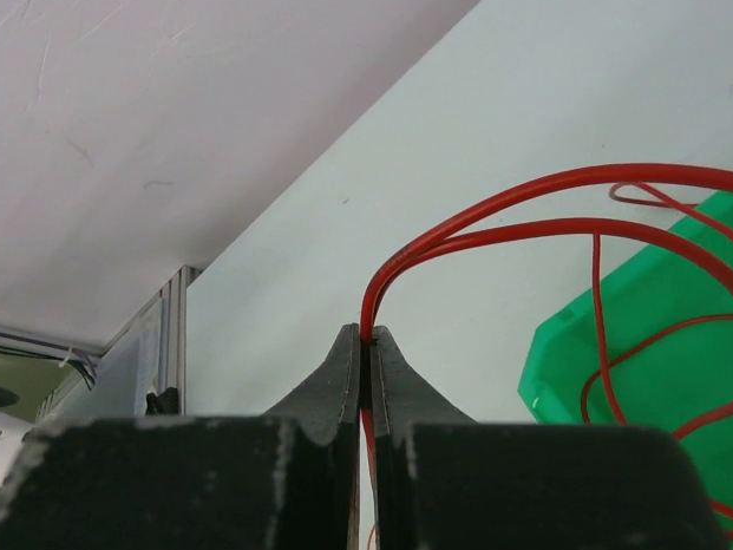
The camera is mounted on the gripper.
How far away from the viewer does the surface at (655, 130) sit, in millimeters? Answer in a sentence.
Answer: Relative to the camera, the surface at (655, 130) sits at a depth of 314 millimeters.
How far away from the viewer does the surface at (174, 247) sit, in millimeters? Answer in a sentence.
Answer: Relative to the camera, the surface at (174, 247) sits at a depth of 719 millimeters.
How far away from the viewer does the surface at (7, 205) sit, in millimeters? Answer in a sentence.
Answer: Relative to the camera, the surface at (7, 205) sits at a depth of 602 millimeters.
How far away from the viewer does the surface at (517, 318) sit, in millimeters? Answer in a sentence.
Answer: Relative to the camera, the surface at (517, 318) sits at a depth of 333 millimeters.
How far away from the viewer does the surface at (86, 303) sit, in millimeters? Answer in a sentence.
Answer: Relative to the camera, the surface at (86, 303) sits at a depth of 770 millimeters.
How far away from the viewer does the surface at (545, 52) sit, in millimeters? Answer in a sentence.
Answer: Relative to the camera, the surface at (545, 52) sits at a depth of 405 millimeters.
